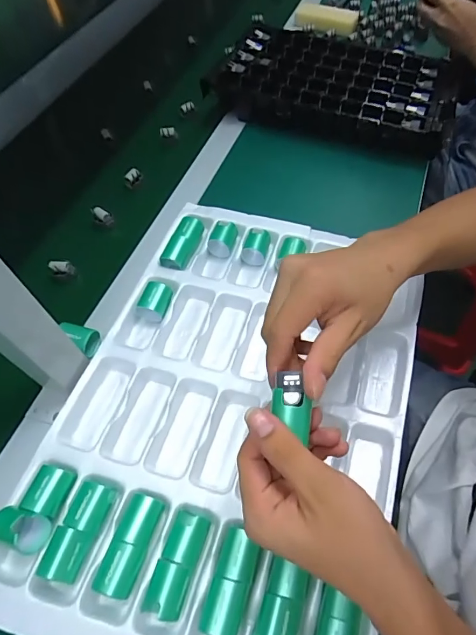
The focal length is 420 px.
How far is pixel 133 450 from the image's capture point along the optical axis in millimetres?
409

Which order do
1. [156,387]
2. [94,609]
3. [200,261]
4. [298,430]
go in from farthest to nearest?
[200,261] > [156,387] > [94,609] > [298,430]

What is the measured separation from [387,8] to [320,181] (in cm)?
48.6

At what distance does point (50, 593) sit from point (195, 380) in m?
0.199

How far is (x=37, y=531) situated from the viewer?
14.53 inches

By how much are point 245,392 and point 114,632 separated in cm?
20.7

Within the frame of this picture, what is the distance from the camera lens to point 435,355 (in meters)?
1.101

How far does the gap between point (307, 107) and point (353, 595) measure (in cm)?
61.4

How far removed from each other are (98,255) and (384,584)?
0.505 meters

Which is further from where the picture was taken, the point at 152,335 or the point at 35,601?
the point at 152,335

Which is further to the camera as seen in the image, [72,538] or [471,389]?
[471,389]

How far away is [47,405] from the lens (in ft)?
1.438

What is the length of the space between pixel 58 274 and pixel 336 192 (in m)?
0.424

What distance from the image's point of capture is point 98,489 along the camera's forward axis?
0.368 m

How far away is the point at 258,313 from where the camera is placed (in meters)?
0.472

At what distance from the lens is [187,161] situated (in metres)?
0.668

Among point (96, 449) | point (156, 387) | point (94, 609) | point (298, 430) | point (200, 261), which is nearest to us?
point (298, 430)

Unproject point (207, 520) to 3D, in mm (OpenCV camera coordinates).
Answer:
(-22, 171, 357)

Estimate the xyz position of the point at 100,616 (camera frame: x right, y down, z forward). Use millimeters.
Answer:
(-100, 226, 332)

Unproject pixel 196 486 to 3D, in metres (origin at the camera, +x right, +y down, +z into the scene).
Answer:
(-0.032, 0.147, 0.371)

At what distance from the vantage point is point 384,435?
0.379m

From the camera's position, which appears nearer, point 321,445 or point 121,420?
point 321,445

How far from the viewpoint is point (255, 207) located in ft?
2.208
